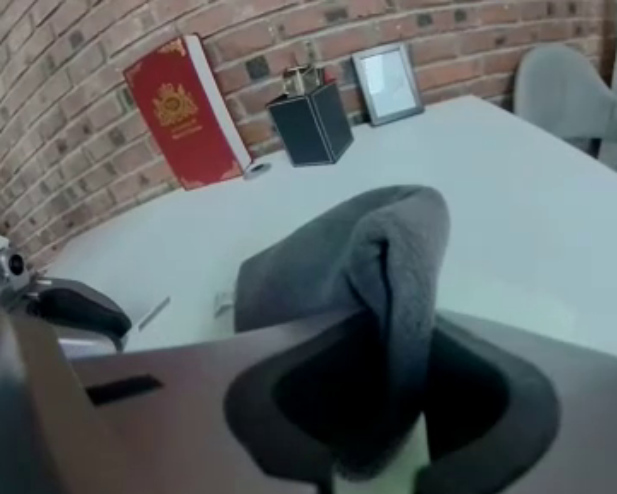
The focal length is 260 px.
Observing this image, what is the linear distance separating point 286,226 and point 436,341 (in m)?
0.276

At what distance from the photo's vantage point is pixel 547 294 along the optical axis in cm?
14.3

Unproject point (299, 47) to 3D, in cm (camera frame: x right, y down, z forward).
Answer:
(-4.4, -37.2, 41.3)

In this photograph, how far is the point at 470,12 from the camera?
0.315m

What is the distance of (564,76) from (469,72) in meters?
0.281

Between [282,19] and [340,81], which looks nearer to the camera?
[282,19]

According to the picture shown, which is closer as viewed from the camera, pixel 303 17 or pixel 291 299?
pixel 291 299

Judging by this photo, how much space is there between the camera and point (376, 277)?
0.094 m

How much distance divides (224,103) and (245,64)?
8.9 cm

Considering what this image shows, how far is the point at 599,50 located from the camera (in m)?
0.273

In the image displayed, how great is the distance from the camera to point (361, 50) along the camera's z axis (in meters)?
0.407

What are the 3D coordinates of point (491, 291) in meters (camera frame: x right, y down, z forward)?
(0.137, 0.043, 0.171)

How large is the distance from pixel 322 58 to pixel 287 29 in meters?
0.087

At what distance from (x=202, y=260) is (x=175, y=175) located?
29.5cm

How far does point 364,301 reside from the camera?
102mm

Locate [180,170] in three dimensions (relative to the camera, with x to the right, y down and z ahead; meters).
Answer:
(-0.280, -0.148, 0.549)

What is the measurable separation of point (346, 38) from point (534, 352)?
0.548 m

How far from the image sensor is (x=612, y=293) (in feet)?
0.359

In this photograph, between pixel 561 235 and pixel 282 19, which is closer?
pixel 561 235

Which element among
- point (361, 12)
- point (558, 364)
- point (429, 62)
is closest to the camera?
point (558, 364)

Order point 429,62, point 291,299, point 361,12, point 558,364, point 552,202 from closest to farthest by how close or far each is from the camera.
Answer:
point 558,364 → point 291,299 → point 552,202 → point 361,12 → point 429,62

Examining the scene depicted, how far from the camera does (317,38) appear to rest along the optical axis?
0.399m

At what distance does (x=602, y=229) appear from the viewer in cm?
13.5
